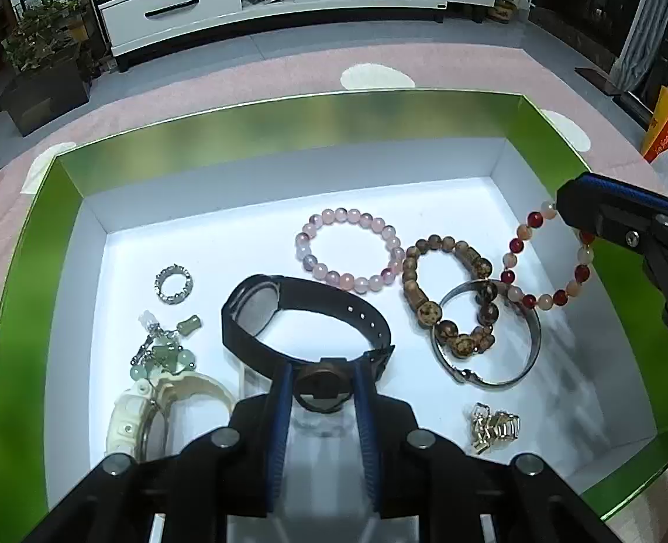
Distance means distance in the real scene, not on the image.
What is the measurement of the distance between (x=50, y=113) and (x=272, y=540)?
167.9 centimetres

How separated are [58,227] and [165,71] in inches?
56.85

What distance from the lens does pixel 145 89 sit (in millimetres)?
1130

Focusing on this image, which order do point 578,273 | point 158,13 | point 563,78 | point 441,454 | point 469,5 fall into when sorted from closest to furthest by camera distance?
point 441,454 → point 578,273 → point 158,13 → point 563,78 → point 469,5

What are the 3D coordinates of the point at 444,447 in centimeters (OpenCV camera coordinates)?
(2.7, 4.1, 7.5)

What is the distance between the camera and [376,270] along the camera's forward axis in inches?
7.60

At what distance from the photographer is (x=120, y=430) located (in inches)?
4.12

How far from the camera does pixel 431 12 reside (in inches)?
59.98

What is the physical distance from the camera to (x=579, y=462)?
0.440 ft

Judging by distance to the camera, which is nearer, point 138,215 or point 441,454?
point 441,454

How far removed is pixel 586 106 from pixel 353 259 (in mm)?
395

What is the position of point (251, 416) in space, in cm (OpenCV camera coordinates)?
(-2.2, 3.9, 9.0)

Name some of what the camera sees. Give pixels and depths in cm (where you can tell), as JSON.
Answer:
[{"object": "pink bracelet", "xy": [351, 250]}, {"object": "brown bracelet", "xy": [444, 294]}, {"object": "red-and-white bracelet", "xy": [544, 265]}, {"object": "green box", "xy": [29, 282], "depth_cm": 11.6}, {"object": "steel bangle", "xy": [491, 341]}, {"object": "black watch", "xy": [298, 323], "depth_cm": 17.5}]

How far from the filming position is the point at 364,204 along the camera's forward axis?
0.22 metres

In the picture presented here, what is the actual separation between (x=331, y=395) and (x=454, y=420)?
6.5cm

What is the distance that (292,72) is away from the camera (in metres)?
0.31

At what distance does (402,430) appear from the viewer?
8.5cm

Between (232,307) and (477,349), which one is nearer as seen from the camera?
(232,307)
